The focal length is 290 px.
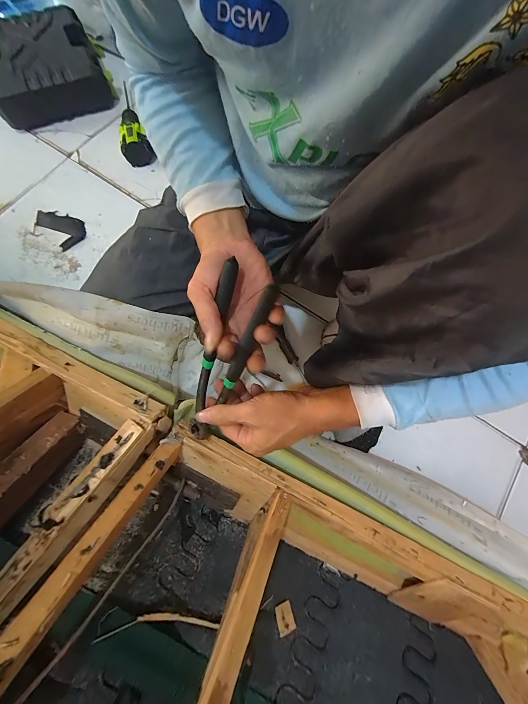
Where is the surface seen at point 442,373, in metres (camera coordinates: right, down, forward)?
(0.124, 0.015, 0.200)

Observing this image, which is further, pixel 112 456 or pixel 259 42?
pixel 112 456

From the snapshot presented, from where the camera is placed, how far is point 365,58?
17.6 cm

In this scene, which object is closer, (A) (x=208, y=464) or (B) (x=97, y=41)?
(A) (x=208, y=464)

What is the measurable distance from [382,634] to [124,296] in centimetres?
59.4

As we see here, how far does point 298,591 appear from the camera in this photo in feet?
1.315

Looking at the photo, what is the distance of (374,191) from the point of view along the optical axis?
158 mm

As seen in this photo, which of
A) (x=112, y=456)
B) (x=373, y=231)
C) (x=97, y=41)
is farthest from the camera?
(x=97, y=41)

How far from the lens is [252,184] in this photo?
1.141 ft

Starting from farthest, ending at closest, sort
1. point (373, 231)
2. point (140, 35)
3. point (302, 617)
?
point (302, 617)
point (140, 35)
point (373, 231)

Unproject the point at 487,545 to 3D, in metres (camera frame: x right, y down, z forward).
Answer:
(0.294, 0.254, 0.379)

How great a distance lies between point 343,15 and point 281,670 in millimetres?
609

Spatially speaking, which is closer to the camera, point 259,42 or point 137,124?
point 259,42

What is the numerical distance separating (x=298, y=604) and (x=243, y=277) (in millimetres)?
439

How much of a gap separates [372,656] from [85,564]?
38.6cm

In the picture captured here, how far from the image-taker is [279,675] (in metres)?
0.347

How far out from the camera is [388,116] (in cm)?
20.2

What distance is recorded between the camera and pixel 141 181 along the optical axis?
69.3 cm

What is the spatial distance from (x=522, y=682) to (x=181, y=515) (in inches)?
19.27

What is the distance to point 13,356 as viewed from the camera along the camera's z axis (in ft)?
1.309

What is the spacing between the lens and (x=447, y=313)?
0.161 m

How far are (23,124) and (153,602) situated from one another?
0.972 metres

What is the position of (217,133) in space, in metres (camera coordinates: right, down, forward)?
(-0.053, -0.250, 0.331)
